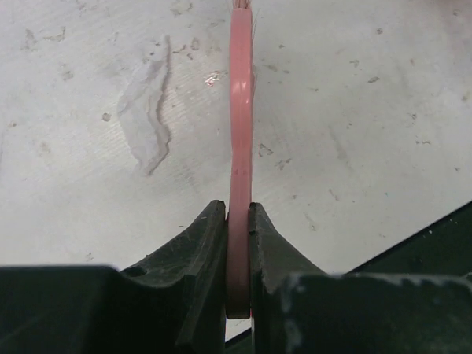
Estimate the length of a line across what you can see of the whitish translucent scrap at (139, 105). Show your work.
Actual span ~ 3.5 cm
Endpoints: (118, 106), (158, 105)
Span in the image = sqrt((158 - 118)**2 + (106 - 105)**2) = 40 px
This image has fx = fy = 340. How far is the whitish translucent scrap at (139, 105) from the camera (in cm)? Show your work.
Distance = focal length * actual span / span in the image = 340 * 3.5 / 40 = 29.8 cm
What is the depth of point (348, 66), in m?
0.316
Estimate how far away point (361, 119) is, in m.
0.323
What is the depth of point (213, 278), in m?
0.085
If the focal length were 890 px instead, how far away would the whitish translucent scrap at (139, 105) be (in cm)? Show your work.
Distance = focal length * actual span / span in the image = 890 * 3.5 / 40 = 77.9 cm
